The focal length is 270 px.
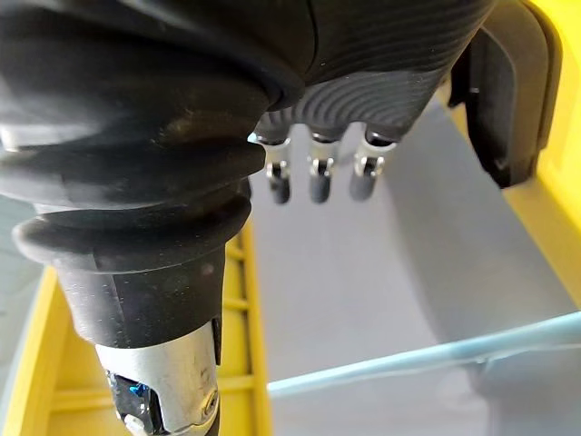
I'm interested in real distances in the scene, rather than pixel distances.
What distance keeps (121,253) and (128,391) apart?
4.1 cm

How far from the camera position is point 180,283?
0.064 meters

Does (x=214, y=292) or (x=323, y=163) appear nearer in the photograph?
(x=214, y=292)

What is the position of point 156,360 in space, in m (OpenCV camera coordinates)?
(-0.033, 0.034, 0.071)

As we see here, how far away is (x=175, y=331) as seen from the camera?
0.228ft

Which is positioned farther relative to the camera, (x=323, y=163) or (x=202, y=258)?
(x=323, y=163)

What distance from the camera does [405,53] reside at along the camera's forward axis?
73mm

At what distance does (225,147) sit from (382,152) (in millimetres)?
111

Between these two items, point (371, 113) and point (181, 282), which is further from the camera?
point (371, 113)

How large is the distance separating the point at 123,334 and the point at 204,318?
0.019 meters

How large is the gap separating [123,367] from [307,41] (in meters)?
0.090

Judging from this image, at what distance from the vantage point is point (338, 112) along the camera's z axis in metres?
0.095

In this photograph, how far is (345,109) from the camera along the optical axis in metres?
0.094

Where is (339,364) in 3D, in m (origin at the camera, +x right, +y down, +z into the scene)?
(0.169, 0.413, 0.839)

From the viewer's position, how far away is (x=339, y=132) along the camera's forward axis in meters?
0.124

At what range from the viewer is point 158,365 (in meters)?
0.071

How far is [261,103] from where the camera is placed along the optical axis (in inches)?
2.58

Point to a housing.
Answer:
(508, 81)
